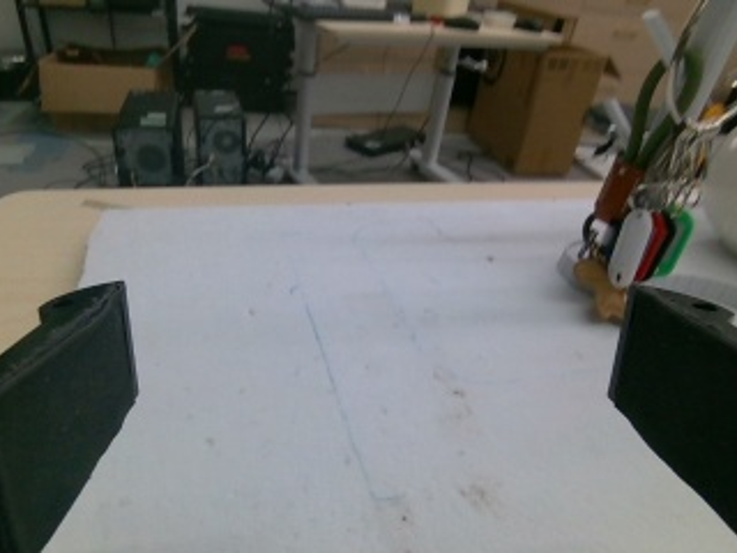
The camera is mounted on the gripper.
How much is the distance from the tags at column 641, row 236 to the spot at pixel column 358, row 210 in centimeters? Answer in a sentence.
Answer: The distance separating the tags at column 641, row 236 and the spot at pixel column 358, row 210 is roughly 19.6 cm.
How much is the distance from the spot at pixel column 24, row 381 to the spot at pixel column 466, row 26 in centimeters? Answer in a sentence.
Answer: The distance separating the spot at pixel column 24, row 381 and the spot at pixel column 466, row 26 is roughly 201.3 cm.
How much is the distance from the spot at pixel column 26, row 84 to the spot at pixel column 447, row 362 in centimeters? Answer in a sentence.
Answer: The distance separating the spot at pixel column 26, row 84 and the spot at pixel column 447, row 362 is roughly 287.8 cm.
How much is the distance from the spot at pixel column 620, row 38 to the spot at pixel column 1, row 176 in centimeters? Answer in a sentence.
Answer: The distance separating the spot at pixel column 620, row 38 and the spot at pixel column 1, row 176 is roughly 267.4 cm.
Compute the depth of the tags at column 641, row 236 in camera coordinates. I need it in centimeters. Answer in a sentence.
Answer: Seen from the camera, the tags at column 641, row 236 lie at a depth of 30.3 cm.
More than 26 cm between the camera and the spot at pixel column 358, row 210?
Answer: yep
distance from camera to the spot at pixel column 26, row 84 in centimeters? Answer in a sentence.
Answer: Looking through the camera, the spot at pixel column 26, row 84 is about 231.8 cm away.
